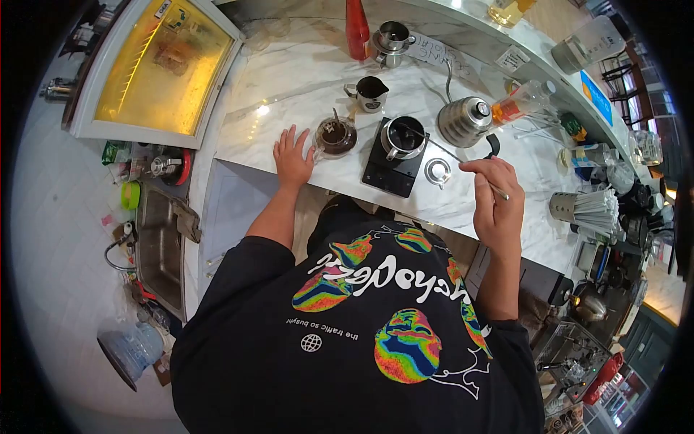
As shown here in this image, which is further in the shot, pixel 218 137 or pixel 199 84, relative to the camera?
pixel 218 137

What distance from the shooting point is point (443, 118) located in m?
0.515

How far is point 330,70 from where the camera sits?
538mm

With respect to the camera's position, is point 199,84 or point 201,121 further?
point 201,121

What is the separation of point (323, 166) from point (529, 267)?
3.277 ft

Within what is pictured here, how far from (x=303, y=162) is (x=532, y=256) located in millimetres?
794

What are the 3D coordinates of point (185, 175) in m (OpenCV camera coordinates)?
(-0.579, -0.171, 0.599)

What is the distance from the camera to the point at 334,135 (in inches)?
22.24

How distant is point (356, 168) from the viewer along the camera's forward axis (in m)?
0.574

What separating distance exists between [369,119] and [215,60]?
53.7 centimetres

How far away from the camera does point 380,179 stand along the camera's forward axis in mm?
563

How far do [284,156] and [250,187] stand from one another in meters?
0.501

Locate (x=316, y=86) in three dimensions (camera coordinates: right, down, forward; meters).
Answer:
(-0.104, -0.407, 0.553)

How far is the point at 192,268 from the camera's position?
0.671 metres

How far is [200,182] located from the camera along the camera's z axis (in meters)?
0.620

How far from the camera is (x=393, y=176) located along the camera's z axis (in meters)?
0.553

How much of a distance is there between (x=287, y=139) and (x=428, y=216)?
437mm

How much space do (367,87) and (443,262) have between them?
0.421 metres

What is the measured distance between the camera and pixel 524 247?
566 mm

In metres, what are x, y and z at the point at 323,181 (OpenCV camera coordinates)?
(-0.076, -0.116, 0.586)
